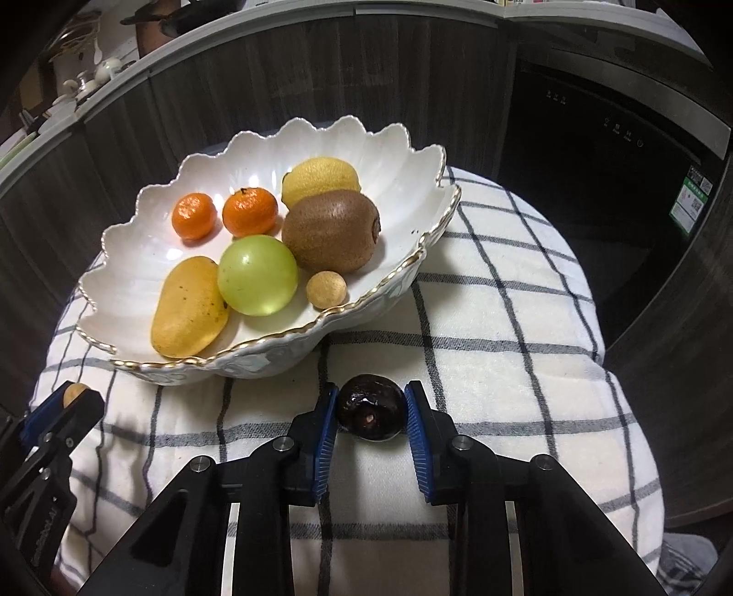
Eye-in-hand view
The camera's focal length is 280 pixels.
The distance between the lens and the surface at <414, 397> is 10.5 cm.
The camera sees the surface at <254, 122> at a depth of 59.5 cm.
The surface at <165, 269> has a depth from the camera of 20.3 cm.
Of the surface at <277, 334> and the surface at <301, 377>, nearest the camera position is the surface at <277, 334>.
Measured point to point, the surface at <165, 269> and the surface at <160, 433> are 14.6 cm apart.
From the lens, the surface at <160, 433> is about 13.0 cm away.
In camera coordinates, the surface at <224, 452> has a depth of 12.7 cm.
